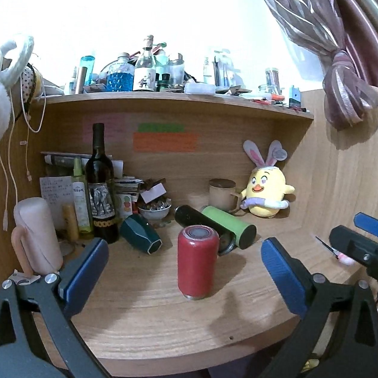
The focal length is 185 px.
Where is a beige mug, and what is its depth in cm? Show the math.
Location: (223, 194)
Opposite edges: (209, 194), (234, 195)
Apparent size = √((234 - 209)² + (195 - 194)²) = 25 px
Actual size ≈ 8.3 cm
Depth = focal length · actual size / apparent size = 185 · 8.3 / 25 = 61.4 cm
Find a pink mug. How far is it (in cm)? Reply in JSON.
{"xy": [35, 236], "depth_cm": 24.6}
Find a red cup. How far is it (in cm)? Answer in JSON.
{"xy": [198, 263], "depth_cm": 24.2}
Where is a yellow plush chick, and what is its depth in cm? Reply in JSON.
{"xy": [266, 193], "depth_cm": 56.1}
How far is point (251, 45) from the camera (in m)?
0.558
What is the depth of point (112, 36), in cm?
44.7
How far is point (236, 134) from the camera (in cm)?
63.6
